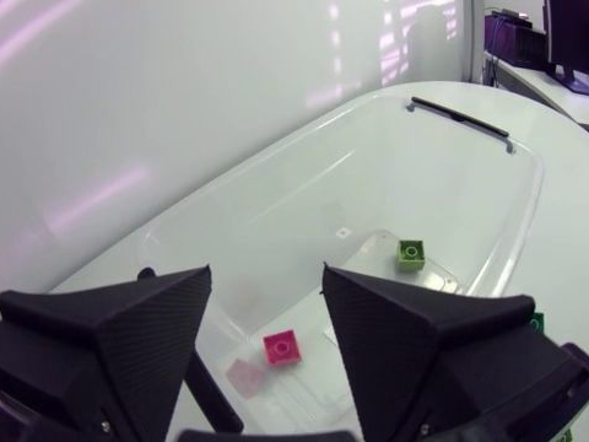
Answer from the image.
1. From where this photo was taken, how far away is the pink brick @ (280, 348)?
The camera is 26.8 centimetres from the pink brick @ (280, 348).
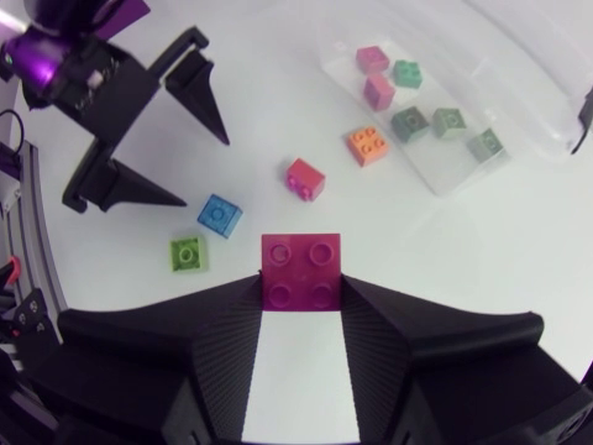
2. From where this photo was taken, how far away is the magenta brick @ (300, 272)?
The camera is 10.3 centimetres from the magenta brick @ (300, 272).
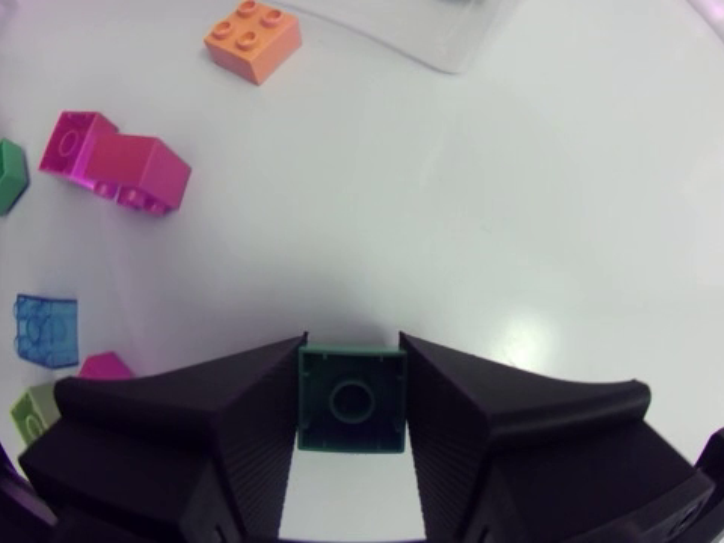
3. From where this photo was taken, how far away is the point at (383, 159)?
The camera is 13.1 centimetres from the point at (383, 159).
